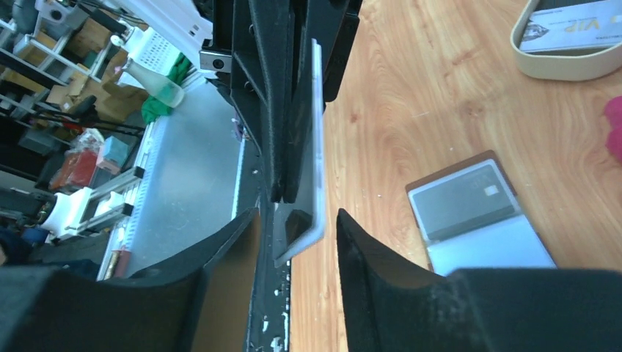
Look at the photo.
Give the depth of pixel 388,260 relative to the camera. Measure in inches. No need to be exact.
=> around 3 inches
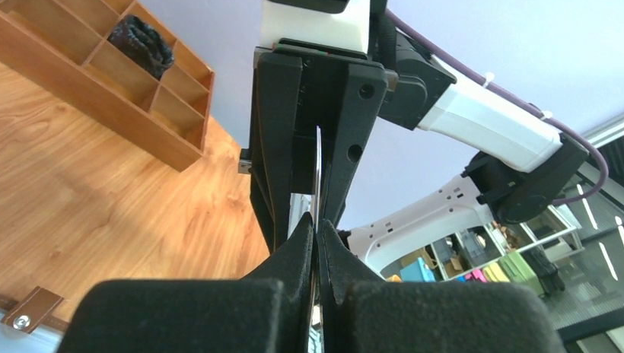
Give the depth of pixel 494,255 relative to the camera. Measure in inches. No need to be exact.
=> around 158 inches
